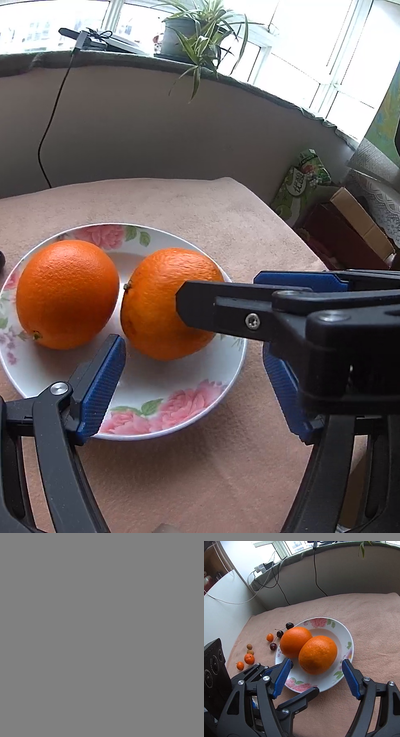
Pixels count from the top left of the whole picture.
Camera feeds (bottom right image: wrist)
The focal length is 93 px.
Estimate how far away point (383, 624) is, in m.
0.189
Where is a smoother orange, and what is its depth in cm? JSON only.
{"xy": [295, 641], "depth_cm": 17.9}
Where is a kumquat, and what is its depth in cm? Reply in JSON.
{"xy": [269, 637], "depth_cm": 29.6}
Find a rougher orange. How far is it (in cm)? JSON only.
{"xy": [317, 655], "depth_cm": 13.1}
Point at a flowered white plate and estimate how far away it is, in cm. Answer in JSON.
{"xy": [338, 631], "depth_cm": 19.9}
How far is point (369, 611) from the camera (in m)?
0.225
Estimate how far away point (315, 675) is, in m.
0.173
